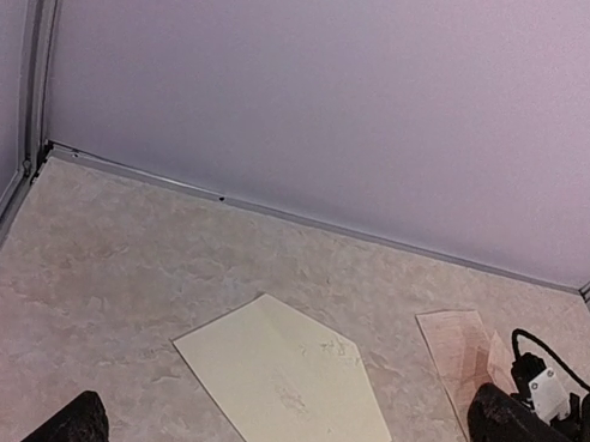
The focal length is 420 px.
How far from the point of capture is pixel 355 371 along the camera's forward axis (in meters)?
0.452

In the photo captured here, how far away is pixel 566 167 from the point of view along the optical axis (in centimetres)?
60.0

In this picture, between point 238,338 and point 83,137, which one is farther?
point 83,137

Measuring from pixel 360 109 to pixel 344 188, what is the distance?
0.128m

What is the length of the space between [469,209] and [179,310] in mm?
474

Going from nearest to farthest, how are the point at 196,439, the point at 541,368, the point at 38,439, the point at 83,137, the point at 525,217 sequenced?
the point at 38,439 < the point at 196,439 < the point at 541,368 < the point at 83,137 < the point at 525,217

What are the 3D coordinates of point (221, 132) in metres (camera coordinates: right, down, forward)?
(-0.092, -0.111, 0.516)

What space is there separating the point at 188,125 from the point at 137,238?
0.505ft

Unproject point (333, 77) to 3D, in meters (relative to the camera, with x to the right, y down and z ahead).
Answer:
(0.046, -0.167, 0.475)

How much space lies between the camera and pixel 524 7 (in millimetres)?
415

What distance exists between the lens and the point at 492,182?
61.2cm

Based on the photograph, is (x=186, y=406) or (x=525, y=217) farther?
(x=525, y=217)

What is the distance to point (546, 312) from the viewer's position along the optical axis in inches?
28.54

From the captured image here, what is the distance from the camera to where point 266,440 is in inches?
14.27

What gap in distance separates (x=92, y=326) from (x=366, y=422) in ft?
0.973

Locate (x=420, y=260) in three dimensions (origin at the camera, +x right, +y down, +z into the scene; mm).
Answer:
(200, 64, 657)

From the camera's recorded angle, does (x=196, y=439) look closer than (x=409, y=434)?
Yes

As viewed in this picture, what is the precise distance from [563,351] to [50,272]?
0.824m

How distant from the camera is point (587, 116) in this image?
21.00 inches

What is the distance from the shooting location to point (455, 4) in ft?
1.363

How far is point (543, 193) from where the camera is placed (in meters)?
0.639

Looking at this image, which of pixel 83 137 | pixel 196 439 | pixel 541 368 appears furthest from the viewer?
pixel 83 137

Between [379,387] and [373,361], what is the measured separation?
0.035m
